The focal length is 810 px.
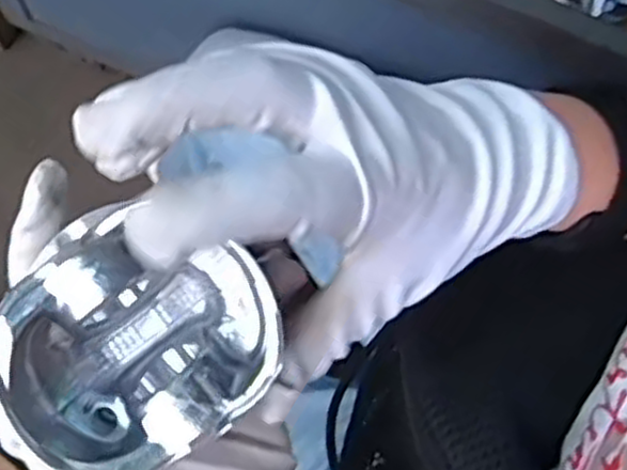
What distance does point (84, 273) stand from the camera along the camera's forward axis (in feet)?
0.781

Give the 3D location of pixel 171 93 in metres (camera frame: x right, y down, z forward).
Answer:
(-0.040, -0.040, 0.223)

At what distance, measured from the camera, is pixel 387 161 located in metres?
0.254

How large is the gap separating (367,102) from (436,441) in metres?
0.125

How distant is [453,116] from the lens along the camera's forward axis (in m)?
0.293

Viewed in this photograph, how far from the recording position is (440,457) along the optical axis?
0.296 meters

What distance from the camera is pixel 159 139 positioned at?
0.734ft

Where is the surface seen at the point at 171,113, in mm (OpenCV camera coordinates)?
(-40, -34, 223)

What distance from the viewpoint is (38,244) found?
26.7cm

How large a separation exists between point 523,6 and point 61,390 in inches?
14.58

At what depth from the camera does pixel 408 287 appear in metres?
0.289

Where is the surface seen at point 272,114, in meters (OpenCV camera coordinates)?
(-0.013, -0.036, 0.240)

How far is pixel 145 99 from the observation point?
0.726ft

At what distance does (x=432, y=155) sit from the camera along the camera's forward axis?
269 millimetres
